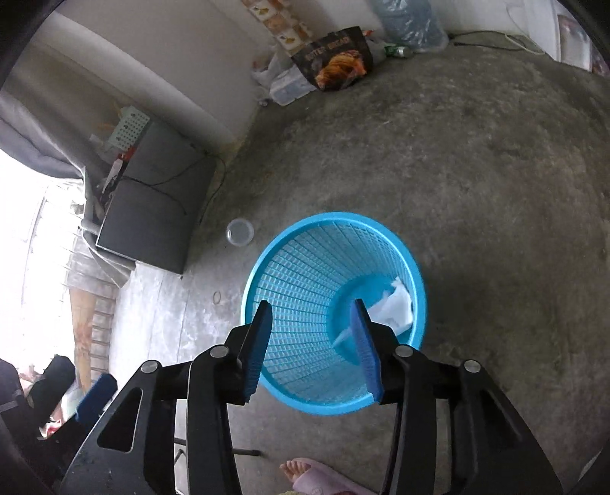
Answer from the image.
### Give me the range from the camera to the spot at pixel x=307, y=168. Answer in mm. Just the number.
659

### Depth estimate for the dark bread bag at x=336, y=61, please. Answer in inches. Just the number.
24.0

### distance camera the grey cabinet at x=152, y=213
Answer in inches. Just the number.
28.9

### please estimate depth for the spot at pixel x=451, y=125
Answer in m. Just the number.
0.455

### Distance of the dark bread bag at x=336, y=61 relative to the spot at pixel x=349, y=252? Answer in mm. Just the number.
697

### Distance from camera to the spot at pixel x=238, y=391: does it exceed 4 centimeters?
yes

